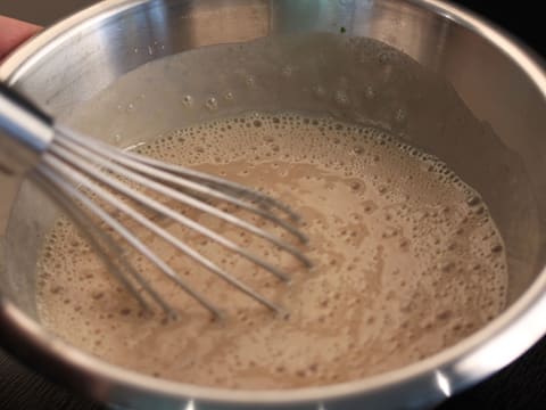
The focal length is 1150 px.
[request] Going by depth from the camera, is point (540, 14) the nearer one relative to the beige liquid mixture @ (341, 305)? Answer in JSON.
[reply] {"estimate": false}
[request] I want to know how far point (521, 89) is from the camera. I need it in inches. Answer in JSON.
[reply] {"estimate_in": 17.0}
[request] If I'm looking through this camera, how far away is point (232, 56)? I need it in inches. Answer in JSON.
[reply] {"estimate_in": 19.4}
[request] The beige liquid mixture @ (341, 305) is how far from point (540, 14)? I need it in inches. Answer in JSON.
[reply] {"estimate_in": 7.4}
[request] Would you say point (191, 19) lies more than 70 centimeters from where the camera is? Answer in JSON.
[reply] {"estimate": false}
